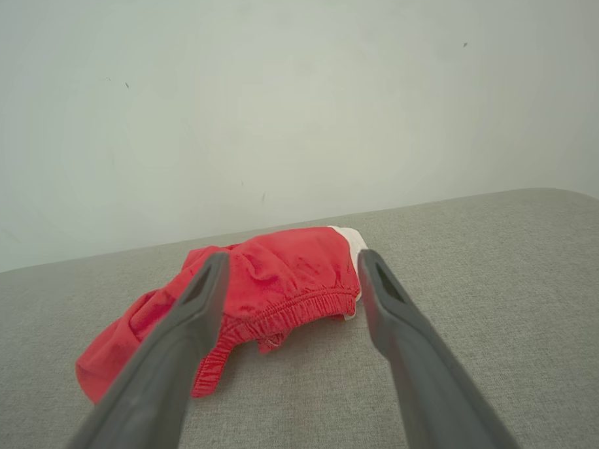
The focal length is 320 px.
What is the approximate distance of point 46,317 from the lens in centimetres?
34.6

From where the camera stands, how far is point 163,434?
59mm

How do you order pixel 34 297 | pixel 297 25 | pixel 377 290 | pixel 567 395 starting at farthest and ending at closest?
pixel 297 25 > pixel 34 297 > pixel 567 395 > pixel 377 290

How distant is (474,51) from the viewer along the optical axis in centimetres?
52.6

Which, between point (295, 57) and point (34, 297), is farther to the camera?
point (295, 57)

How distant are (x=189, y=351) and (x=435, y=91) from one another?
0.600 metres

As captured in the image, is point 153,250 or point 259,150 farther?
point 259,150

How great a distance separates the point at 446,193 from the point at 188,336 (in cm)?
62.6

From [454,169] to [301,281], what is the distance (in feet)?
1.626

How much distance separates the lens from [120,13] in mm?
544

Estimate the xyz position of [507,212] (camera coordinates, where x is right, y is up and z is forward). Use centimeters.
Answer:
(25.8, 1.5, 38.6)

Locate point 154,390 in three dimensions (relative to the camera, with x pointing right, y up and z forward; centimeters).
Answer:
(-2.9, -3.3, 6.1)

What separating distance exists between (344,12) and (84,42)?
443mm

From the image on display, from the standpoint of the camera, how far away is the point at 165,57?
1.847 ft

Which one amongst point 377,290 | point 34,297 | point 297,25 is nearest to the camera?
point 377,290

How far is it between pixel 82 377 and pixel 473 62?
25.71 inches

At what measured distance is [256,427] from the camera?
19.0cm

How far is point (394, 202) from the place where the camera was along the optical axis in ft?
2.052

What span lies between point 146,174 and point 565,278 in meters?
0.667

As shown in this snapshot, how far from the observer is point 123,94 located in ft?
1.931

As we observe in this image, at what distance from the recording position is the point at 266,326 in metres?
0.195

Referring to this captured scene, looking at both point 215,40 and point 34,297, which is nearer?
point 34,297

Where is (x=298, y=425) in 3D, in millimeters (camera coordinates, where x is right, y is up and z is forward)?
(0, -125, 187)
